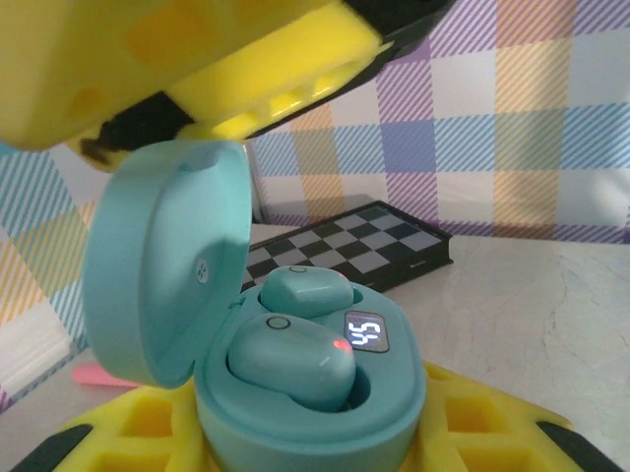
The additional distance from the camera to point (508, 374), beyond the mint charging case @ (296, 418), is 12 inches.
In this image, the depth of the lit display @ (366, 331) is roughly 3 inches.
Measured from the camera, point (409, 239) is 21 inches away.
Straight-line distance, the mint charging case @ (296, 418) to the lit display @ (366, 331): 1 inch.
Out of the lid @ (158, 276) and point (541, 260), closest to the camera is the lid @ (158, 276).
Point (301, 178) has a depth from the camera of 30 inches.
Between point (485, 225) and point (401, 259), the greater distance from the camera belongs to point (485, 225).
